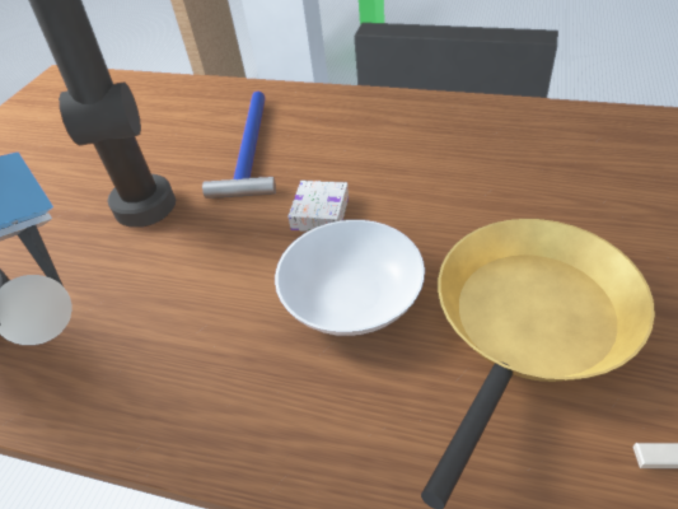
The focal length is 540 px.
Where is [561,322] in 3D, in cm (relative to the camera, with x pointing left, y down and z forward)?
(-26.6, 8.1, 63.7)

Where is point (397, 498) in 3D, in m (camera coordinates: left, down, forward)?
(-0.057, 0.236, 0.522)

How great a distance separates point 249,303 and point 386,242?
0.645ft

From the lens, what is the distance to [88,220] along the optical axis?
85.9 cm

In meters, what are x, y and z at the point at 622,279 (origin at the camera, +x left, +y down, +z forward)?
(-0.343, 0.030, 0.642)

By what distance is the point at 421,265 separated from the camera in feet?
2.179

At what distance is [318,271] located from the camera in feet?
2.381

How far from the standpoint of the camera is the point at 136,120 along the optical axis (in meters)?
0.762

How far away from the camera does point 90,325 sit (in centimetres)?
71.1

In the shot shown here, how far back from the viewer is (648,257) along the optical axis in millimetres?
697

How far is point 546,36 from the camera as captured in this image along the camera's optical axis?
1.788 m

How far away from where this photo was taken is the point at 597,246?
67.1cm

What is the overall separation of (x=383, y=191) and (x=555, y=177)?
10.45 inches

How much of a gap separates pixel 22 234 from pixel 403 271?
1.397ft

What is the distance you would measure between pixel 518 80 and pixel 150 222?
1490 millimetres

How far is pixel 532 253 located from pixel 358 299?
242mm

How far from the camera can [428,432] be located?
56.5 cm

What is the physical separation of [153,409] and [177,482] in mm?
96
